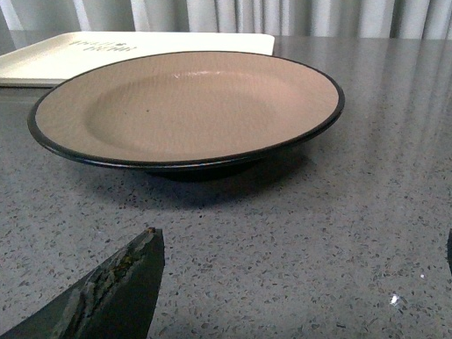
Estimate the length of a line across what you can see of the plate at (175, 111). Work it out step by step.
Actual size ≈ 21.0 cm
Opposite edges: (28, 122), (343, 100)
Size in pixels = sqrt((343 - 28)^2 + (122 - 100)^2) = 316 px
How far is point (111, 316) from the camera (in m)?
0.073
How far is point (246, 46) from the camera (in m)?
0.585
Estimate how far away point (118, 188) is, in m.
0.240
